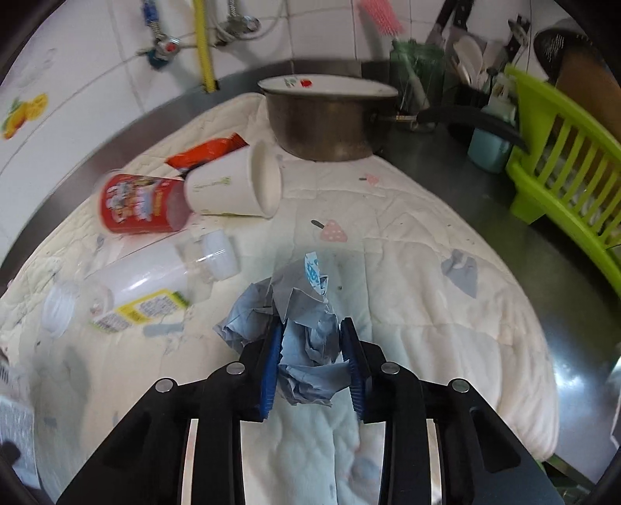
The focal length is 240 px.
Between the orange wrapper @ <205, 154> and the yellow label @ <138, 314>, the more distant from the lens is the orange wrapper.
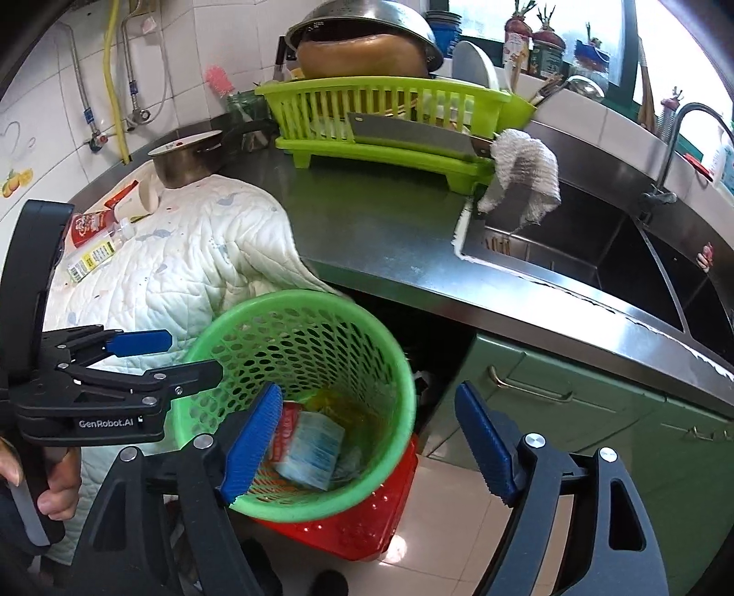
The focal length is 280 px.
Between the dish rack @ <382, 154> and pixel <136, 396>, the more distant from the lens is the dish rack @ <382, 154>.
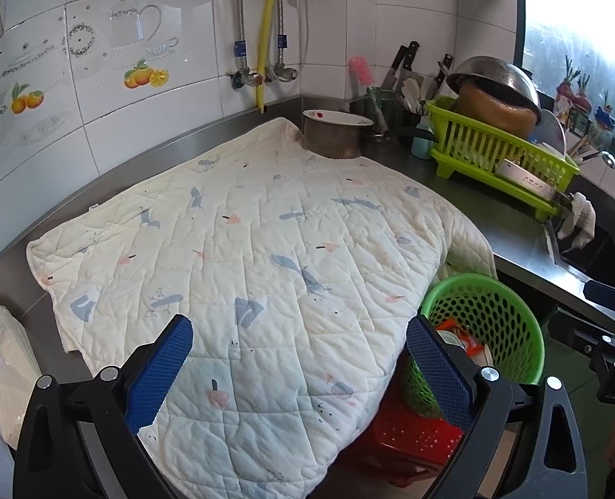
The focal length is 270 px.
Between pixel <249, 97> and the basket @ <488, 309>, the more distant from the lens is pixel <249, 97>.
